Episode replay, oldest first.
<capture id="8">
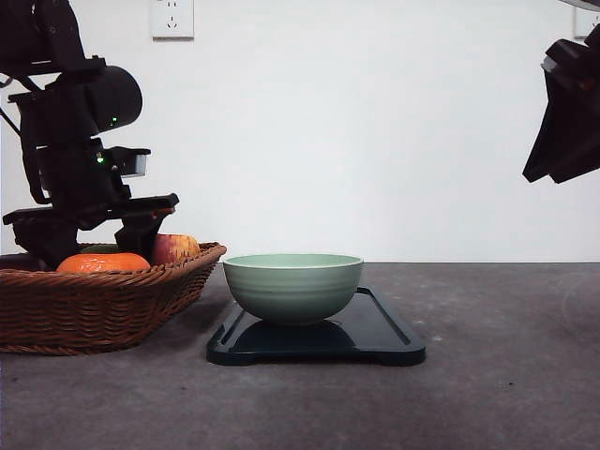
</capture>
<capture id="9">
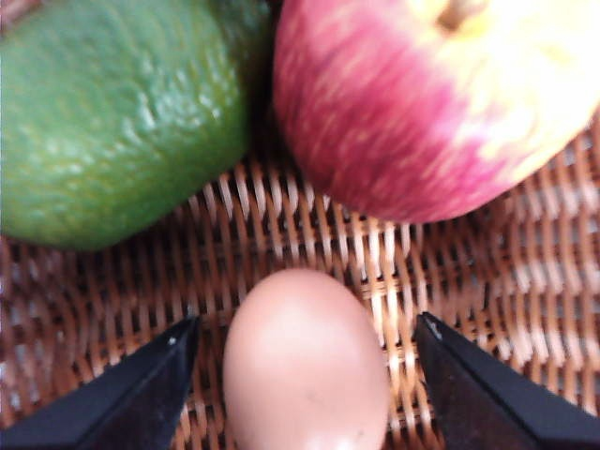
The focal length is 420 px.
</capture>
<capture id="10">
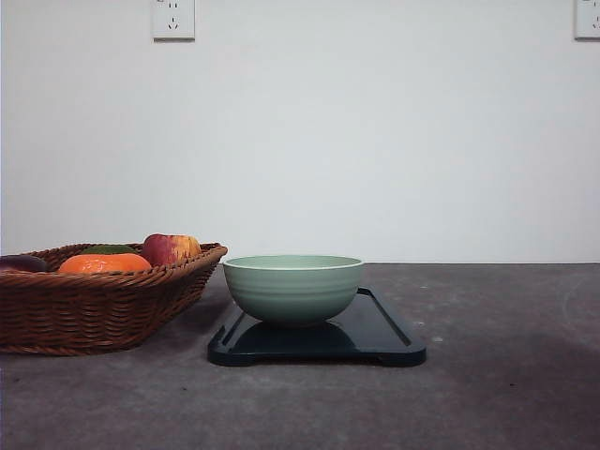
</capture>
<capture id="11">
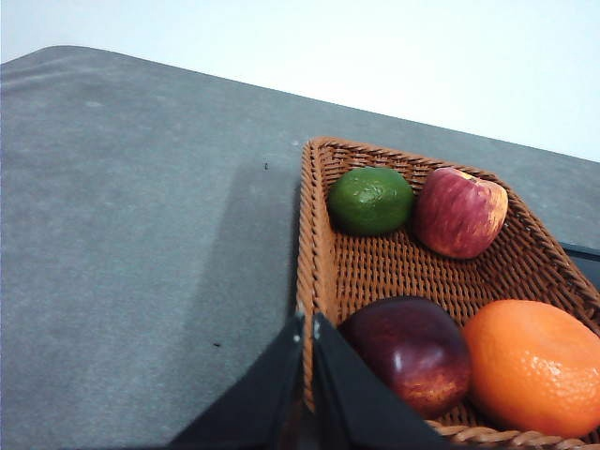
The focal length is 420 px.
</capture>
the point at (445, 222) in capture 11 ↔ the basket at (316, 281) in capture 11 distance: 158 mm
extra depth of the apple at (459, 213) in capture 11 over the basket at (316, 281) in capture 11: 109 mm
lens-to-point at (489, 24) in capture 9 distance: 74 mm
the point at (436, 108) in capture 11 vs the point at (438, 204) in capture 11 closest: the point at (438, 204) in capture 11
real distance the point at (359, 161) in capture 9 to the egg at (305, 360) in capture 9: 50 mm
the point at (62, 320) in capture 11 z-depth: 246 mm
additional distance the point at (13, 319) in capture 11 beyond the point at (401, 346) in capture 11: 44 mm
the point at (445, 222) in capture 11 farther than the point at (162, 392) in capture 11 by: 115 mm
